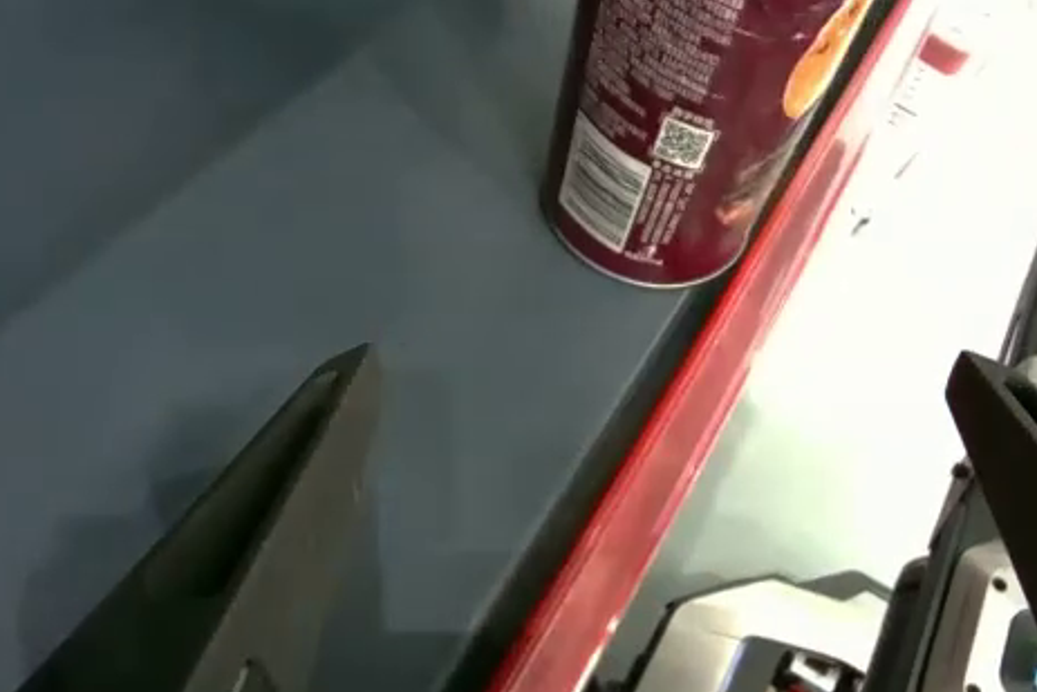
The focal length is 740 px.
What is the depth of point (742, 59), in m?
0.148
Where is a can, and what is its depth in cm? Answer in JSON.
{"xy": [702, 68], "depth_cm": 15.2}
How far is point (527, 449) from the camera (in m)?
0.191
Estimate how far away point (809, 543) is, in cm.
124.6
